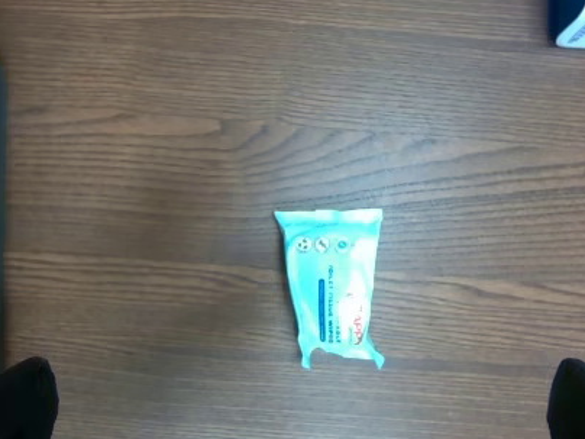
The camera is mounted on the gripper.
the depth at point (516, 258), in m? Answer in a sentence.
The range from the camera to point (516, 258) is 0.409 m.
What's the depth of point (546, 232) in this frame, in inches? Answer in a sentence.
From the lens, point (546, 232) is about 16.2 in away.
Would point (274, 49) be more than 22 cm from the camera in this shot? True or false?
true
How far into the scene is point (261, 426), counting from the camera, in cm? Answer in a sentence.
The depth of point (261, 426) is 39.9 cm.
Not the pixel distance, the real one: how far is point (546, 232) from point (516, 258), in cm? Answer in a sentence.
A straight line from point (546, 232) to point (516, 258) would be 3.6 cm long.
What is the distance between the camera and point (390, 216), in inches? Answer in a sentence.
The depth of point (390, 216) is 16.0 in.
